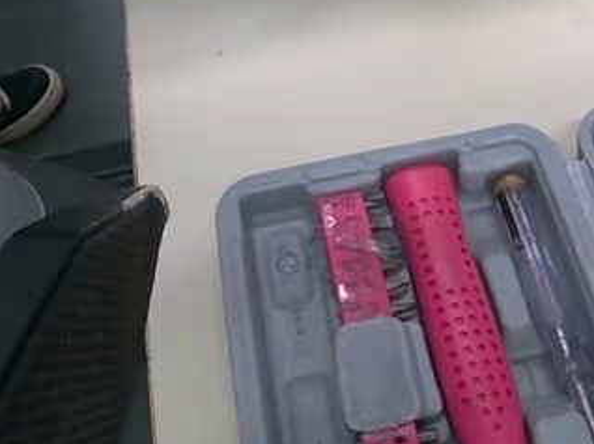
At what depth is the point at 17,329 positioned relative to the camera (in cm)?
6.6

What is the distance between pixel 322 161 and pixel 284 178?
1.4cm

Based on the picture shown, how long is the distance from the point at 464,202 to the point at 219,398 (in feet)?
0.342

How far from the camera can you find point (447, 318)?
224mm

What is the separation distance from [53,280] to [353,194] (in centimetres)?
18.3

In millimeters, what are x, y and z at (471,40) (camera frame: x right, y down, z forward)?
(72, -74, 289)

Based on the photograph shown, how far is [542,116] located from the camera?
27.0 centimetres

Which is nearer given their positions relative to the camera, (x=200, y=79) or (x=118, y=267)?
(x=118, y=267)

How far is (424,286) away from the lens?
0.231m

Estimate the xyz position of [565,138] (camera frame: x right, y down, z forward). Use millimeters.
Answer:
(101, -31, 265)

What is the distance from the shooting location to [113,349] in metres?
0.084

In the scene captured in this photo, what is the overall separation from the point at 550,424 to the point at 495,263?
5.2 centimetres

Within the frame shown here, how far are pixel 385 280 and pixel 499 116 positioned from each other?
8.5 cm

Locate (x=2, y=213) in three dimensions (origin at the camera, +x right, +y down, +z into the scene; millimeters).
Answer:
(-137, -5, 355)

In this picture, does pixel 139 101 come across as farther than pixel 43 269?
Yes

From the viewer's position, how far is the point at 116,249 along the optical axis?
0.086m

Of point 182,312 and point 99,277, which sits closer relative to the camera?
point 99,277

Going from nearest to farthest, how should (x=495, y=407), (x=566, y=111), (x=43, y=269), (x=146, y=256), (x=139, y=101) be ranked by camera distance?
(x=43, y=269)
(x=146, y=256)
(x=495, y=407)
(x=566, y=111)
(x=139, y=101)

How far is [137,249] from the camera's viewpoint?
94 mm

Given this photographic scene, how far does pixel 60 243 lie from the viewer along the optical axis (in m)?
0.076

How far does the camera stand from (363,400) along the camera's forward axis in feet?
0.717

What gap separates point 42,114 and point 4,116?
0.055 meters

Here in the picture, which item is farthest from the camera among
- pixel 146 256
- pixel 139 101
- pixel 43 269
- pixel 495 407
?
pixel 139 101
